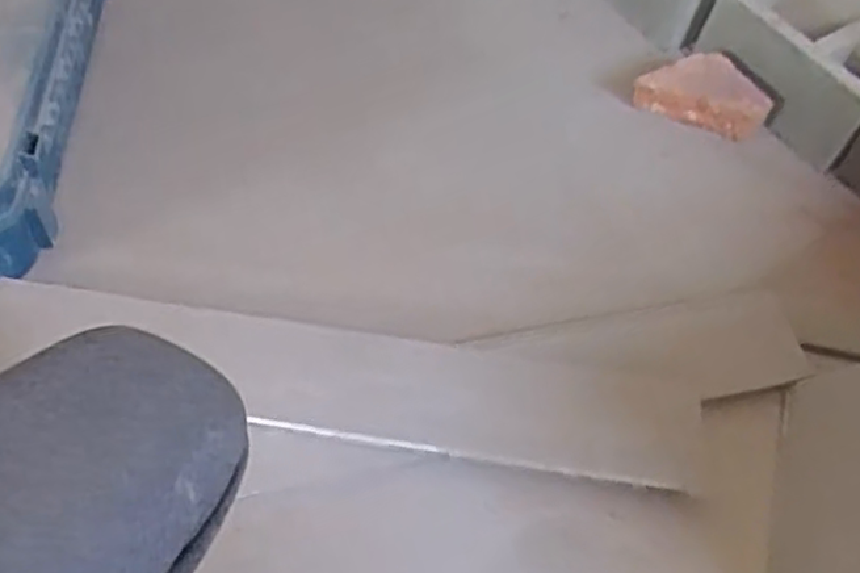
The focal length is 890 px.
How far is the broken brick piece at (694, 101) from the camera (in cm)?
95.8
